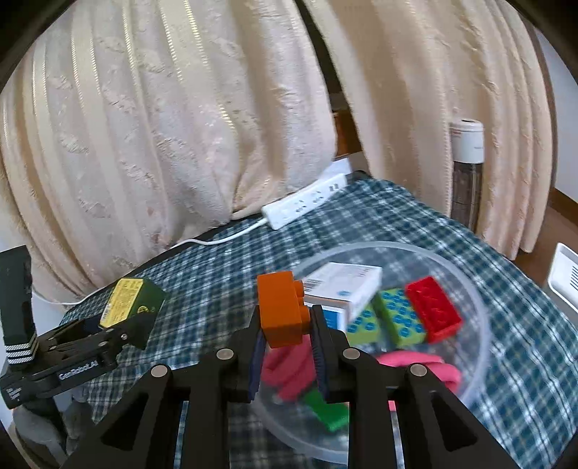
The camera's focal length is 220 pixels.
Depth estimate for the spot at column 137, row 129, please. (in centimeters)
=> 34.4 cm.
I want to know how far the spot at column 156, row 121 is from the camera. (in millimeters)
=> 289 mm.
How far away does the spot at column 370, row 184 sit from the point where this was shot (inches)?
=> 16.7 in.
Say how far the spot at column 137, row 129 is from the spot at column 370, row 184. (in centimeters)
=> 52.4 cm.
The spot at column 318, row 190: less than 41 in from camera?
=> Yes.
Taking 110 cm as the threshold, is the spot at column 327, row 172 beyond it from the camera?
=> No.
